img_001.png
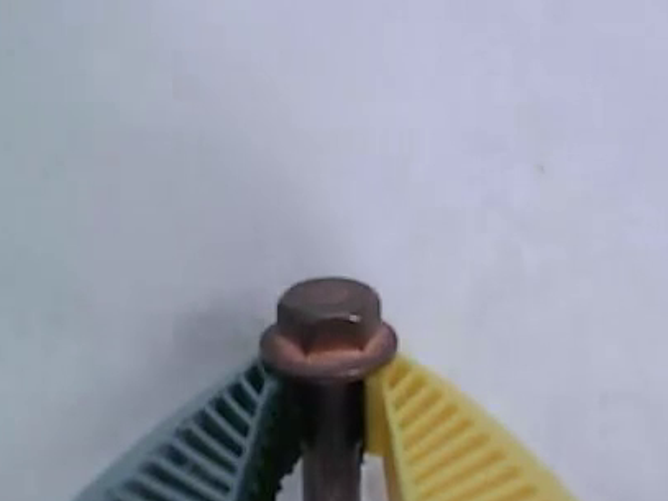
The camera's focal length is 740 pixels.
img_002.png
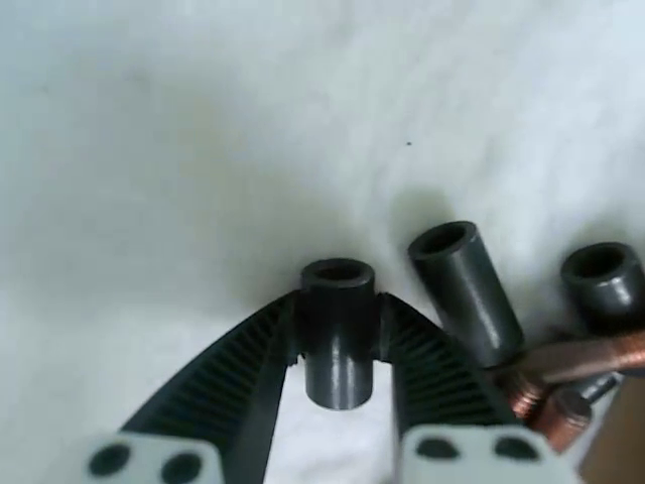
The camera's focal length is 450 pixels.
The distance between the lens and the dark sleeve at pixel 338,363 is 118 mm.
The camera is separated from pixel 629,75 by 125 mm.
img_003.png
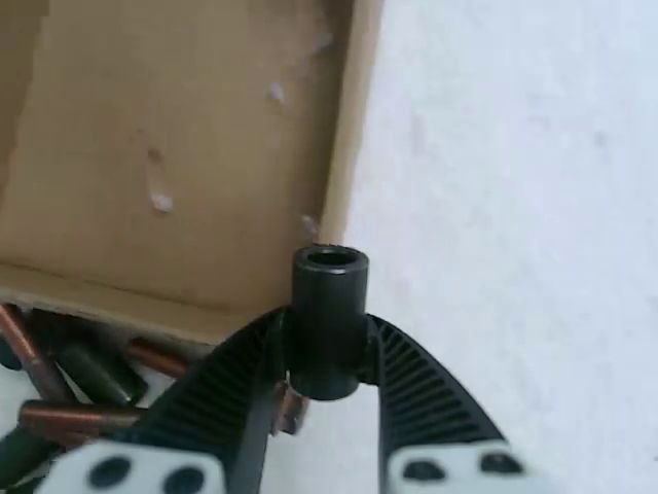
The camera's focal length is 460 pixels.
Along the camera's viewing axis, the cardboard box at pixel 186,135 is 183 mm out.
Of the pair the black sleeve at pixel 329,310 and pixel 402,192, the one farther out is pixel 402,192.
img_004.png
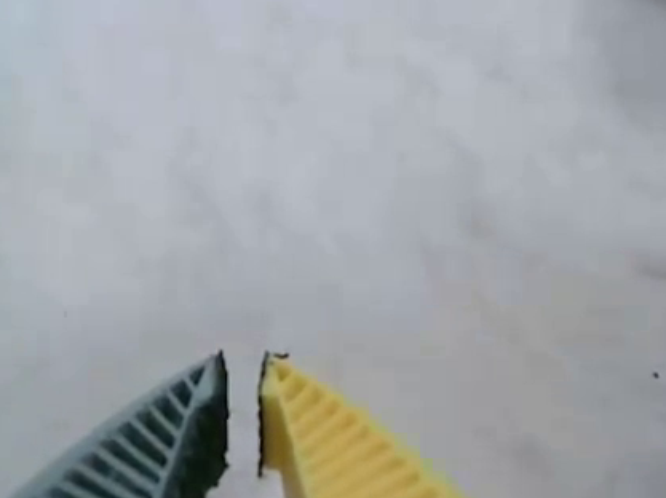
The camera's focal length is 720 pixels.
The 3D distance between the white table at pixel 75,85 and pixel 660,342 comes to 157 mm.
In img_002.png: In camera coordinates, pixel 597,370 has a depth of 124 mm.
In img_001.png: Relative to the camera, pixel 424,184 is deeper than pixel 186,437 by 38 mm.
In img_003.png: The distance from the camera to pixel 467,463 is 74 mm.
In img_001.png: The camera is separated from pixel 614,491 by 143 mm.
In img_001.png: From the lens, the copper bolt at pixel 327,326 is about 110 mm away.
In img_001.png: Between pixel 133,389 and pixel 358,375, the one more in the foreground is pixel 358,375.
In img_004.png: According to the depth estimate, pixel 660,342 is 166 mm from the camera.
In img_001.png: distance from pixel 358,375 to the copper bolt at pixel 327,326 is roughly 9 mm
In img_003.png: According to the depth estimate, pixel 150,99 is 185 mm from the camera.
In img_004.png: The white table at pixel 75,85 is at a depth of 191 mm.
